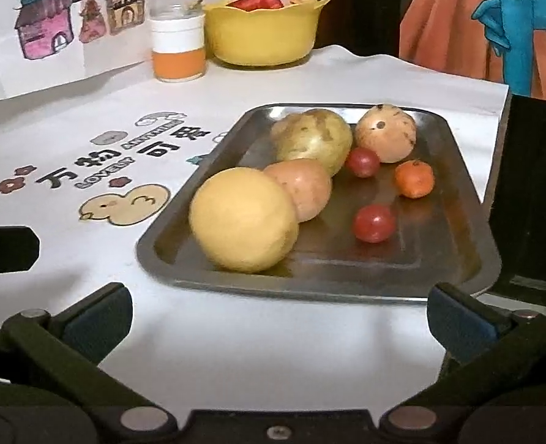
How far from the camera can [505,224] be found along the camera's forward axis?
102.2 centimetres

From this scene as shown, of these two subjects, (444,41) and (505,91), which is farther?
(444,41)

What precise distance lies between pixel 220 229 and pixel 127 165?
0.19m

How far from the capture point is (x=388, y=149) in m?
0.36

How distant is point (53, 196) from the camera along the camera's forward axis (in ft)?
1.13

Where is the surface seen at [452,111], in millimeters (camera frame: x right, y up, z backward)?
(201, 121, -476)

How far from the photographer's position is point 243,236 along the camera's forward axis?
9.25 inches

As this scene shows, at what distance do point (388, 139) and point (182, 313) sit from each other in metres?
0.22

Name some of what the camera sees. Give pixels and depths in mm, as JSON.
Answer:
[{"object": "white tablecloth", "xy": [275, 343], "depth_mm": 214}]

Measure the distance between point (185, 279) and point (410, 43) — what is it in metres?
0.87

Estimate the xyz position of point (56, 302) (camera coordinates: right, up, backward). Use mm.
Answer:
(-122, -48, -236)

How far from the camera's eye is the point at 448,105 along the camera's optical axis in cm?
52.3

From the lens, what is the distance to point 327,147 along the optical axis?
32.8cm

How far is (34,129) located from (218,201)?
359 mm

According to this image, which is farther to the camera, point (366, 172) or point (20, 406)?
point (366, 172)

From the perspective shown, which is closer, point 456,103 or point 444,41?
point 456,103

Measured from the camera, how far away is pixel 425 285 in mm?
221

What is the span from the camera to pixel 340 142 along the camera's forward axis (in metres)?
0.33
